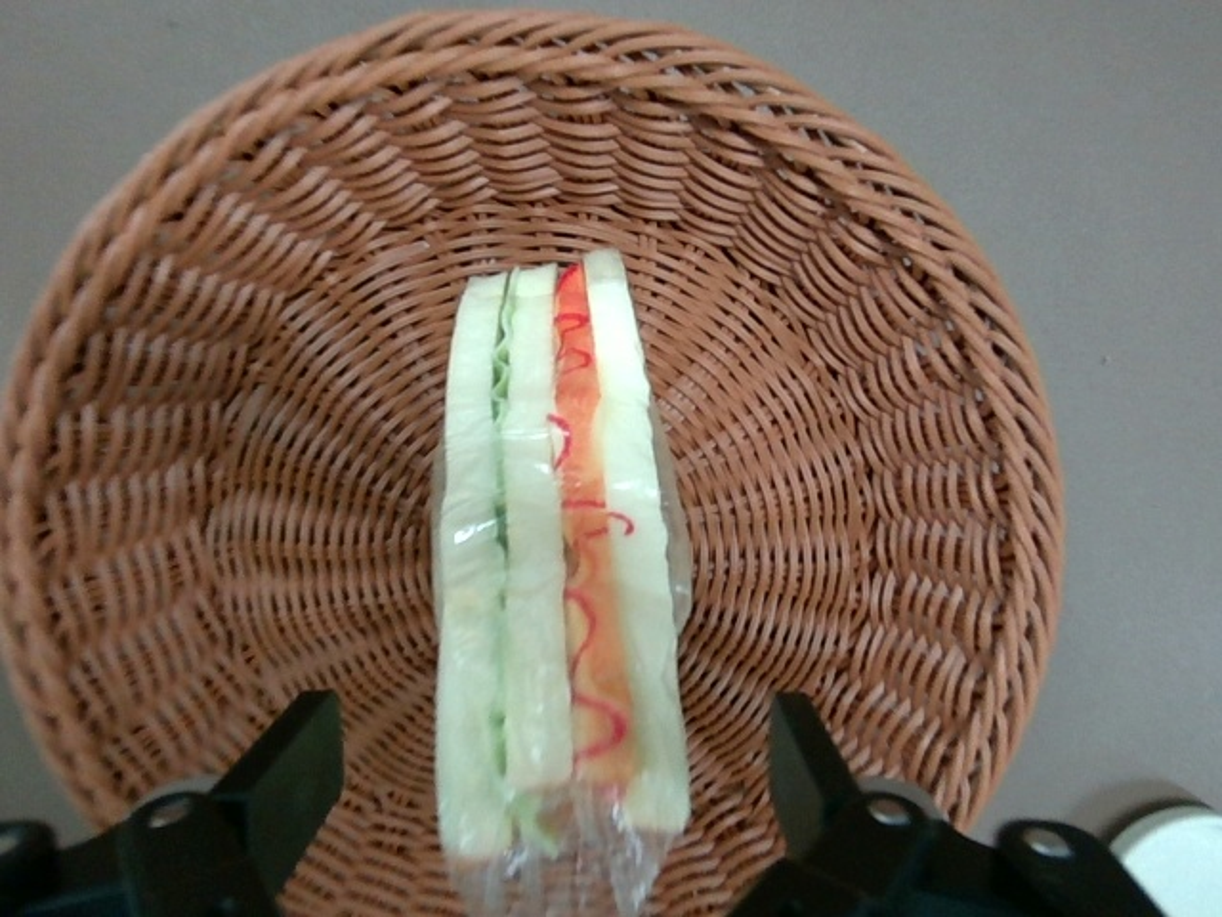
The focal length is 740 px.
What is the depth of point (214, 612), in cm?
24.3
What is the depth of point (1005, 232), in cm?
24.7
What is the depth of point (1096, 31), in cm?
23.8
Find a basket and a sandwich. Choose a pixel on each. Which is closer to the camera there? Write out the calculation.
Basket: pixel (842, 383), depth ≈ 23.8 cm
Sandwich: pixel (556, 572), depth ≈ 15.2 cm
Depths: 15.2 < 23.8
Answer: sandwich
